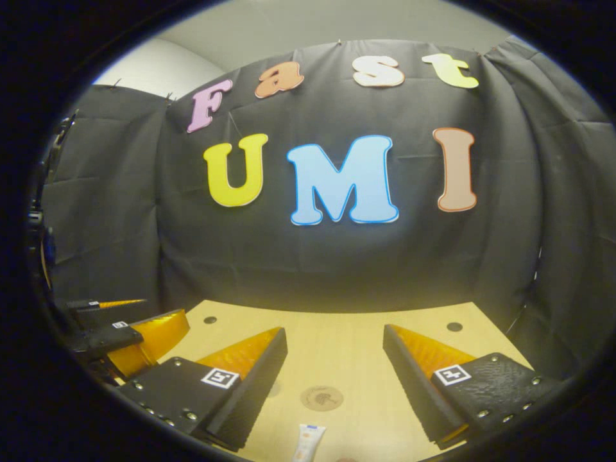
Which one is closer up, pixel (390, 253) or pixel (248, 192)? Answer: pixel (390, 253)
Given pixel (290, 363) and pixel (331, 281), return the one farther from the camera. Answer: pixel (331, 281)
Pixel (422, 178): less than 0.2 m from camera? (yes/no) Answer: no
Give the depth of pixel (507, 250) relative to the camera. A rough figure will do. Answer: 0.43 m
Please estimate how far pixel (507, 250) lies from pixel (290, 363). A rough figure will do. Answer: 0.73 m
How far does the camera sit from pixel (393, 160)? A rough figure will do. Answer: 0.51 m
